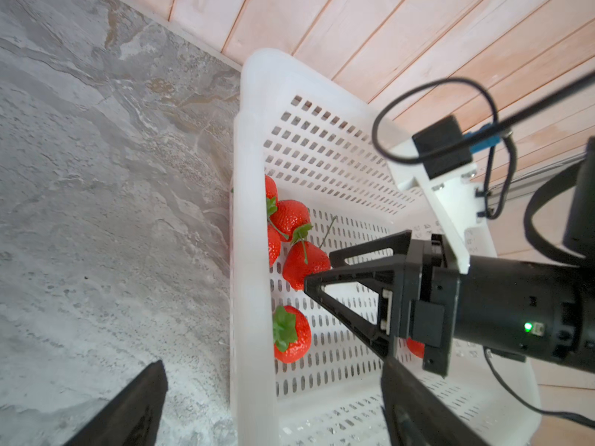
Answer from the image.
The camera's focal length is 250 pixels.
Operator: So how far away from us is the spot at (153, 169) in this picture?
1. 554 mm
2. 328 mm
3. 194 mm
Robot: 3.
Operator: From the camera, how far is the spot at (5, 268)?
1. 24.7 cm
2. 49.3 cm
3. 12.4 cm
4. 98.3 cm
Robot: 3.
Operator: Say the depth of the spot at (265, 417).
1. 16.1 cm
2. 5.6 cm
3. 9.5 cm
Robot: 3.
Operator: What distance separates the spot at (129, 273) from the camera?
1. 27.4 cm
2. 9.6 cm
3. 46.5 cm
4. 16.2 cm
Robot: 4.
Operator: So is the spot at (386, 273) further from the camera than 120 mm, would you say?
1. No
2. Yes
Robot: 2.
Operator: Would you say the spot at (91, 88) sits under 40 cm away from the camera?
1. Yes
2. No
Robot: 1.
